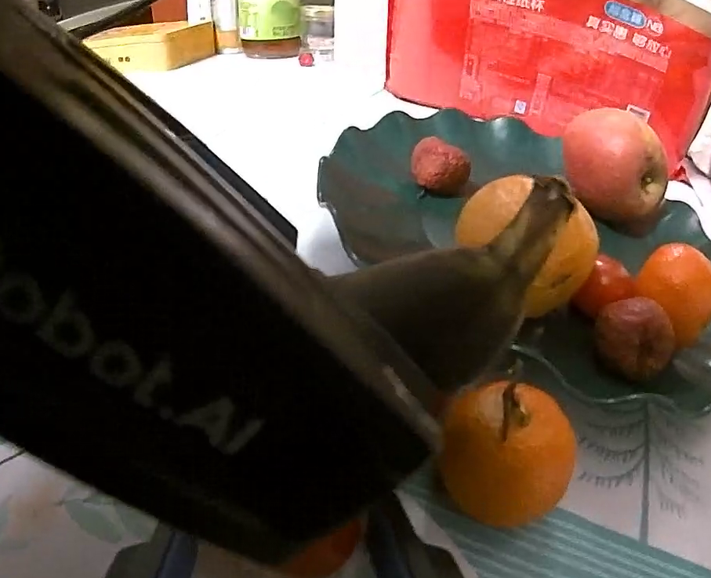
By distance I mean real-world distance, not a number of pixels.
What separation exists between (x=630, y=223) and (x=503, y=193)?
14.3 cm

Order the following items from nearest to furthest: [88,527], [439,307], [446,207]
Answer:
[439,307], [88,527], [446,207]

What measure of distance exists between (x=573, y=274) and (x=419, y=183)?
0.374 feet

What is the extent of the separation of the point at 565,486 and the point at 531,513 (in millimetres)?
12

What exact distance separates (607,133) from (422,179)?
11.5 cm

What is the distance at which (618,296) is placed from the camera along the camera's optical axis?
6.92 inches

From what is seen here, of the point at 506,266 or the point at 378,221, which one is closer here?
the point at 506,266

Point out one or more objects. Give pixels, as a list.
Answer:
- small red-orange fruit (321, 551)

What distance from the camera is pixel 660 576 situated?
111 mm

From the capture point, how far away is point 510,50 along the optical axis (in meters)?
0.341

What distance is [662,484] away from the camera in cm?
13.8

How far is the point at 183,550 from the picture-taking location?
0.086 meters

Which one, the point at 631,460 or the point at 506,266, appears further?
the point at 631,460

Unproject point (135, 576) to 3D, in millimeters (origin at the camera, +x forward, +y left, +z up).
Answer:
(71, 41, -53)

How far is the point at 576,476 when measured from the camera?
0.456 feet

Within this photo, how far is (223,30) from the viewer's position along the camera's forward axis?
538 millimetres

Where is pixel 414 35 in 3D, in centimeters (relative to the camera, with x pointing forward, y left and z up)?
(36.0, -5.5, 21.3)

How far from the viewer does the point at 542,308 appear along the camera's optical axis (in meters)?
0.168
